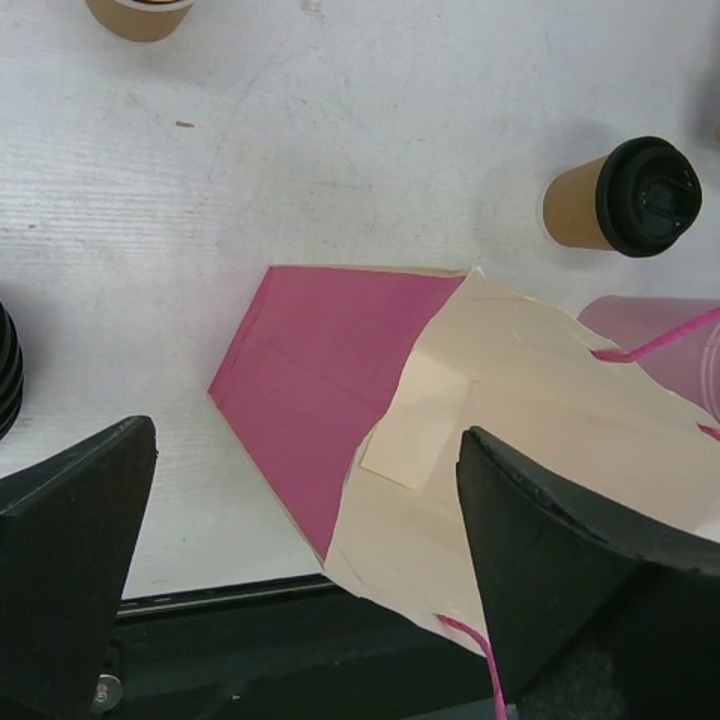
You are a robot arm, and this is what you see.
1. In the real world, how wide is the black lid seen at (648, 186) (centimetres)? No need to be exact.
8 centimetres
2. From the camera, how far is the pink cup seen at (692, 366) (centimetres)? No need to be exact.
43 centimetres
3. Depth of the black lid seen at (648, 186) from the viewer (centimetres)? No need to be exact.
43 centimetres
